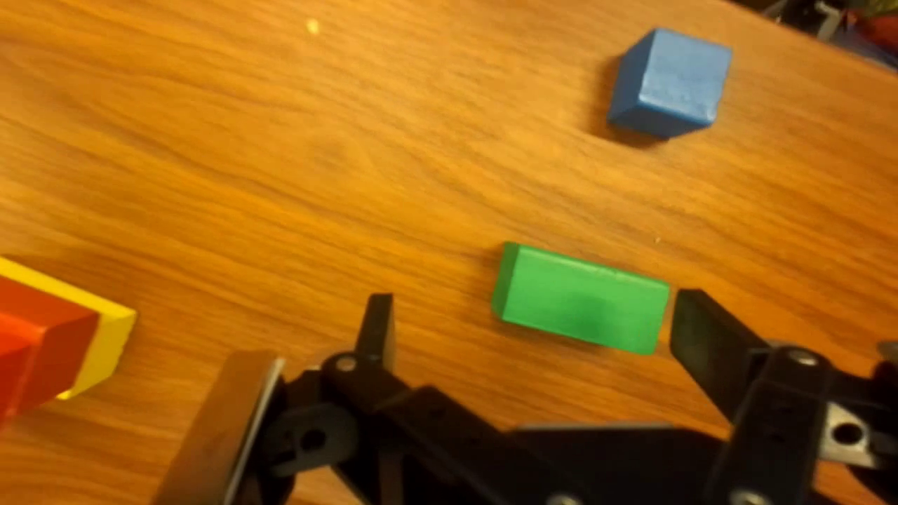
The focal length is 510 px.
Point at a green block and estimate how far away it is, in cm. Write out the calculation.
Location: (569, 297)
Edges: (570, 336), (588, 262)
Size in pixels = sqrt((588 - 570)^2 + (336 - 262)^2) = 76 px
Real size ≈ 3.0 cm
Distance = focal length * real size / size in pixels = 510 * 3.0 / 76 = 20.1 cm
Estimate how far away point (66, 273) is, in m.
0.223
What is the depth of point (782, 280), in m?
0.242
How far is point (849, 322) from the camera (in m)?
0.245
